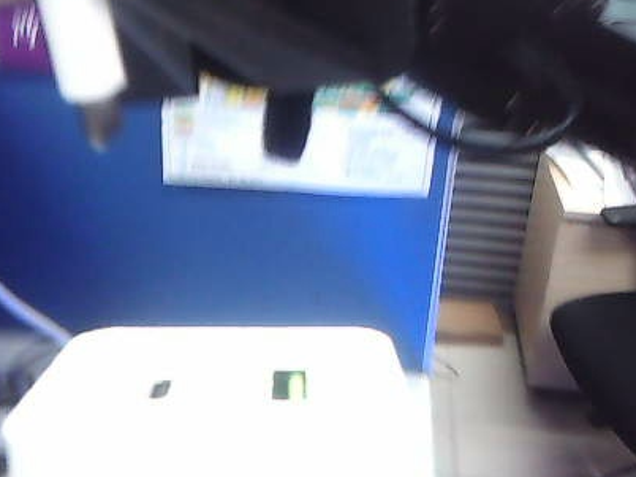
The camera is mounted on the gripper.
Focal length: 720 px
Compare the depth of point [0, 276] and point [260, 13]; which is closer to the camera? point [260, 13]
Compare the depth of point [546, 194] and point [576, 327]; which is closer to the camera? point [576, 327]
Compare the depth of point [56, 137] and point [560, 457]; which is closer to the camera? point [56, 137]
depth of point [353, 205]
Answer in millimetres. 813 mm
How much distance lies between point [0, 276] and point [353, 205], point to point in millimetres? 469 mm
